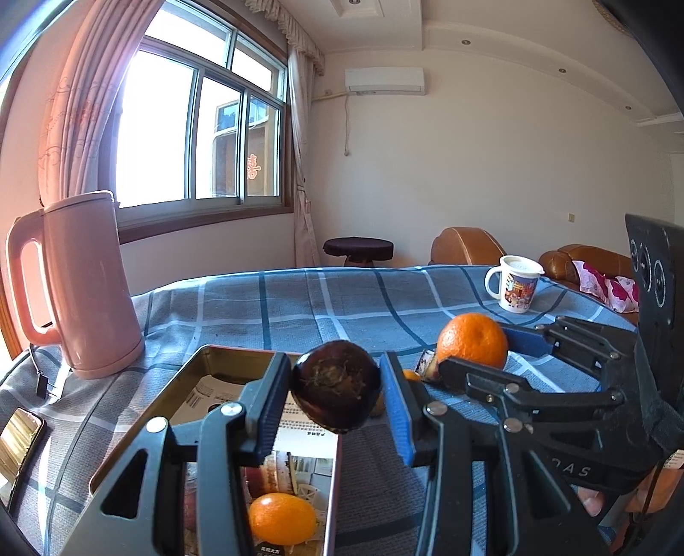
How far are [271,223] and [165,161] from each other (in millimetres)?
1092

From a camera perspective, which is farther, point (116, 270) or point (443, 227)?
point (443, 227)

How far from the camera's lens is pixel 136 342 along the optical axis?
0.29 meters

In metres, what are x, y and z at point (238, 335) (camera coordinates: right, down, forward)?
(-0.137, 0.061, 0.352)

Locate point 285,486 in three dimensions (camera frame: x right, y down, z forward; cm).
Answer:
(-3.1, 12.0, 12.8)

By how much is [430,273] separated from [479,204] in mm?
2228

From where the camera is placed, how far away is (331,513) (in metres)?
0.10

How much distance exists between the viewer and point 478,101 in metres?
1.80

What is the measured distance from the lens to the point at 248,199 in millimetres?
1799

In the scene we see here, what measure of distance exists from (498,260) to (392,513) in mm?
1419

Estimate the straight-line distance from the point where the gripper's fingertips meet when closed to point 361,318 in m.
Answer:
0.28

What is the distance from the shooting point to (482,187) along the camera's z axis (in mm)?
2110

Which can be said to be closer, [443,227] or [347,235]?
[443,227]

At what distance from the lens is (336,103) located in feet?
7.22

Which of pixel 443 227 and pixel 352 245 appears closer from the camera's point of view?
pixel 352 245

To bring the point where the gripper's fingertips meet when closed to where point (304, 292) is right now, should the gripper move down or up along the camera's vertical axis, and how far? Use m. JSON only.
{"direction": "up", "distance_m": 0.035}

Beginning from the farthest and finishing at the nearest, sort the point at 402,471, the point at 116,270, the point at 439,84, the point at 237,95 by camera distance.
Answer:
the point at 439,84 > the point at 237,95 > the point at 116,270 > the point at 402,471

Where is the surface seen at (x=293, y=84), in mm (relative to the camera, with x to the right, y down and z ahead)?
(-361, -1850, 1767)

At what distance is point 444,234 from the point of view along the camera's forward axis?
1709 mm

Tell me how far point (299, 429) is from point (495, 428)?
0.585 feet

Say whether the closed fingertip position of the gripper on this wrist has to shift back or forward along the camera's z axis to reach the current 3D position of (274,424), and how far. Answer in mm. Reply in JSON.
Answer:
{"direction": "back", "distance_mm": 46}

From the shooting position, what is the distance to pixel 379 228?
2.54 m

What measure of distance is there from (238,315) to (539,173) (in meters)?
2.96

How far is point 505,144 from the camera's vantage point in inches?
73.85

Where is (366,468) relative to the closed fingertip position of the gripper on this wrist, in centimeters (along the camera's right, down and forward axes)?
(2.5, 10.1, 3.7)

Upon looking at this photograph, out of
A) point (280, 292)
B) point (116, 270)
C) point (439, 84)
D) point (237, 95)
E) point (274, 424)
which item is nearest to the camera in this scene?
point (274, 424)

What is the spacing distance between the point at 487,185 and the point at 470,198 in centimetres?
23.2
